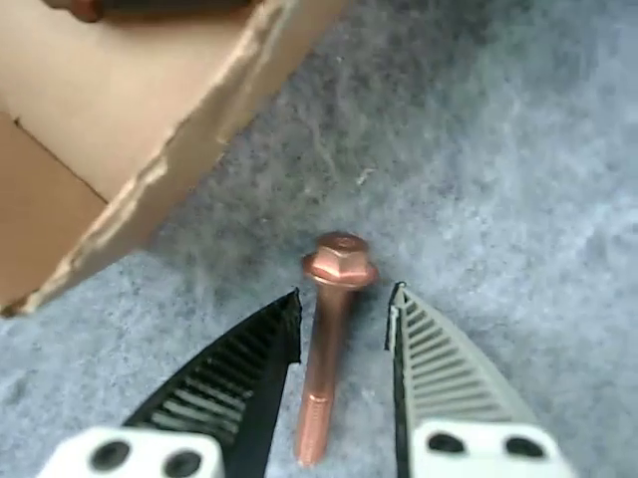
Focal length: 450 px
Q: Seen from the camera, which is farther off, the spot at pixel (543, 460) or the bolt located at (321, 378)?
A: the bolt located at (321, 378)
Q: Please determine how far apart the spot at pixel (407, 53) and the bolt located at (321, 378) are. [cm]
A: 9cm
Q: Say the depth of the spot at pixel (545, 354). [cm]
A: 13cm
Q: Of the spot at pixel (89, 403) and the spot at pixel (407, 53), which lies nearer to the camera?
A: the spot at pixel (407, 53)
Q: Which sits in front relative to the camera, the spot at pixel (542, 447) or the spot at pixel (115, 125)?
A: the spot at pixel (542, 447)
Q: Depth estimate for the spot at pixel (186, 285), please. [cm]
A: 14cm
